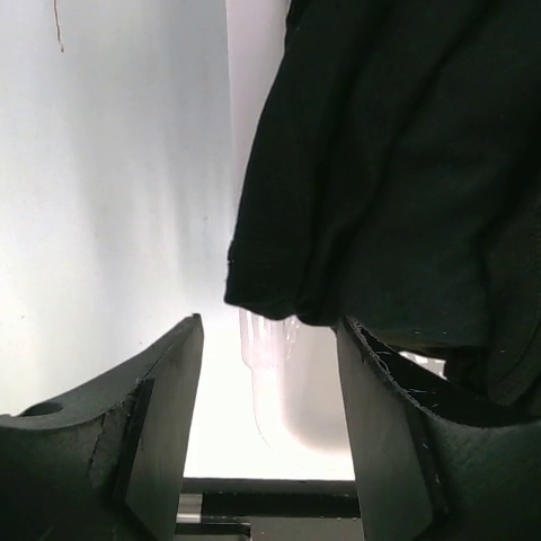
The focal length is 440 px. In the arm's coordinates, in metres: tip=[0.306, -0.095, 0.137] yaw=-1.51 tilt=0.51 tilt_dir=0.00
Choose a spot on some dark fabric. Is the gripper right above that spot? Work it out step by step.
Dark fabric: at (438, 180)
Going straight down, the gripper lands at: (267, 316)
Gap right in the image ≈ 0.057 m
Gap up in the image ≈ 0.047 m
Image right, in the arm's axes = (cos(yaw), sin(yaw)) = (cos(-1.51), sin(-1.51)) = (0.061, -0.998)
Image up, in the arm's axes = (-sin(yaw), cos(yaw)) = (0.998, 0.061)
Move = gap right * image right + gap up * image up = 0.057 * (0.061, -0.998) + 0.047 * (0.998, 0.061) = (0.050, -0.054) m
Goal = tip + move = (0.306, -0.095) + (0.050, -0.054) = (0.356, -0.149) m
Length of the move = sqrt(0.050^2 + (-0.054)^2) = 0.074 m
Lined up (within 0.02 m)? 0.074 >= 0.02, so no
